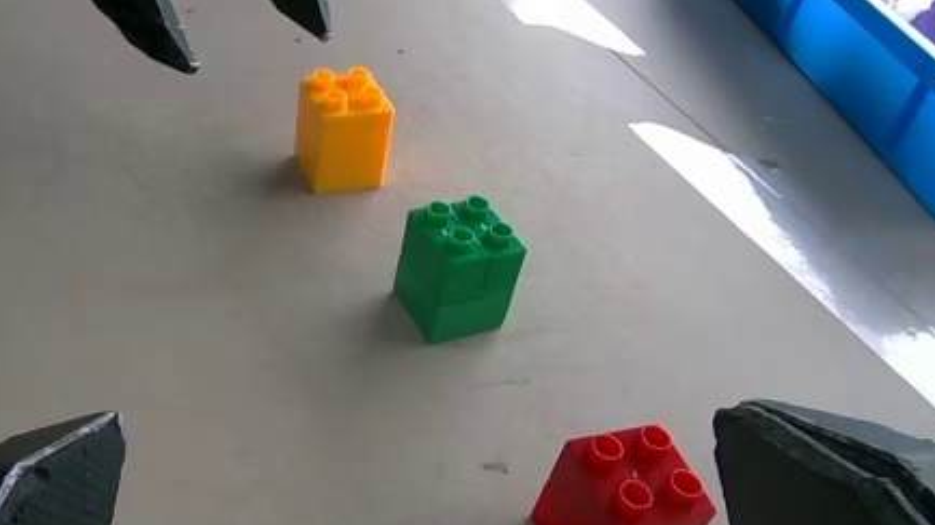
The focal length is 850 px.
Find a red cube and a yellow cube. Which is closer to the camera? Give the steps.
Red cube: at (625, 508), depth ≈ 20.8 cm
Yellow cube: at (346, 115), depth ≈ 32.2 cm
Compare the depths: 20.8 < 32.2
Closer: red cube
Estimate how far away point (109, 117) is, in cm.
36.4
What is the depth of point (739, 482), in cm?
9.5
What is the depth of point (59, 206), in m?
0.32
